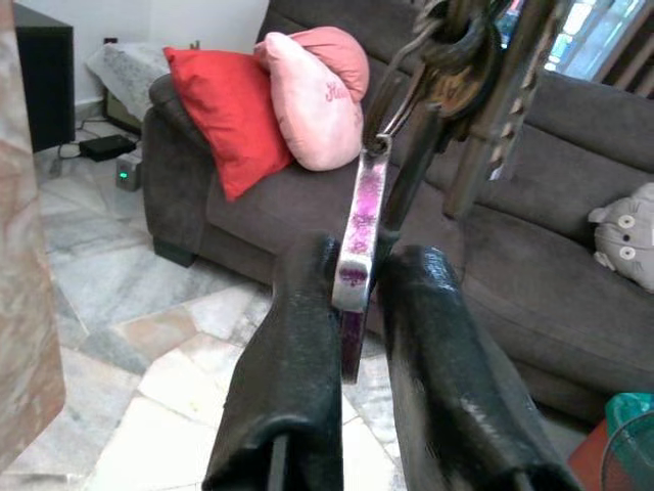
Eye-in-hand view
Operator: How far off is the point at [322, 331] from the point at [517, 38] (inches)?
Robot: 2.6 in.
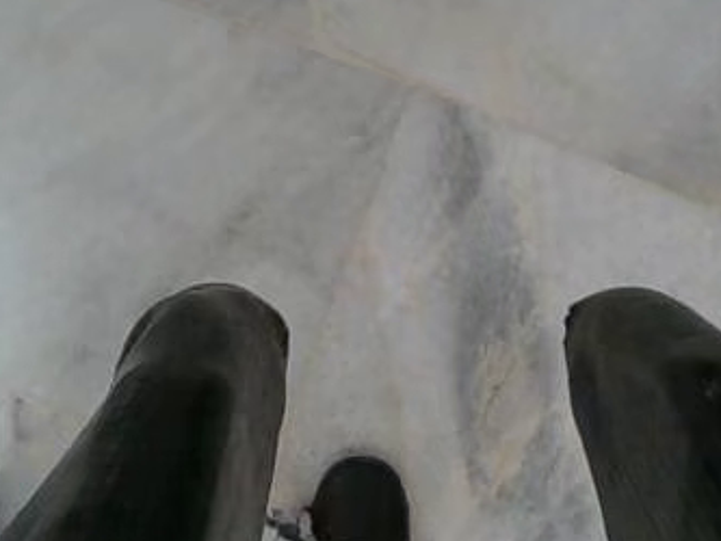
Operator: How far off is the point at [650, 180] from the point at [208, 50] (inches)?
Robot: 13.4 in.
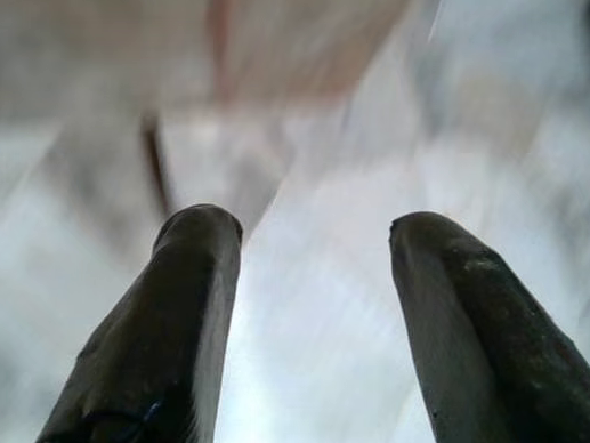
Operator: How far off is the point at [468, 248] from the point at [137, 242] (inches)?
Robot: 24.1 in.
